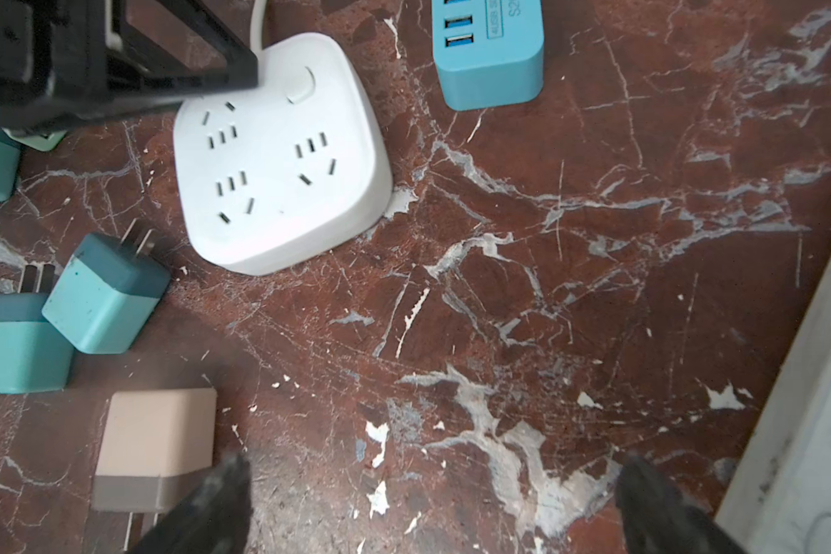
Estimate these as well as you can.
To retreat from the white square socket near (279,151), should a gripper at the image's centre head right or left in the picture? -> right
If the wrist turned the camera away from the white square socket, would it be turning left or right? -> right
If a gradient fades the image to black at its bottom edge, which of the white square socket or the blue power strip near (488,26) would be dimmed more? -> the white square socket
